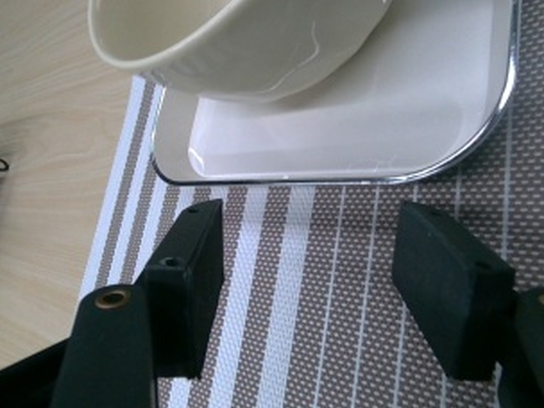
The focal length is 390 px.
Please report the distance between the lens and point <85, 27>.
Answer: 33.4 cm
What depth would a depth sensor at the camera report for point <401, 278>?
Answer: 9.4 cm
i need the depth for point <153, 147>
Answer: 18.5 cm
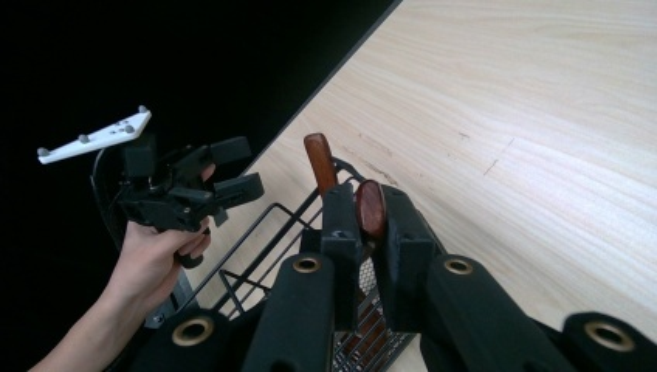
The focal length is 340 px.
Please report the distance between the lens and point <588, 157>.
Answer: 27.7 cm
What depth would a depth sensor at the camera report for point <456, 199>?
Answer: 31.6 cm
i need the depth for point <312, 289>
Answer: 6.4 cm
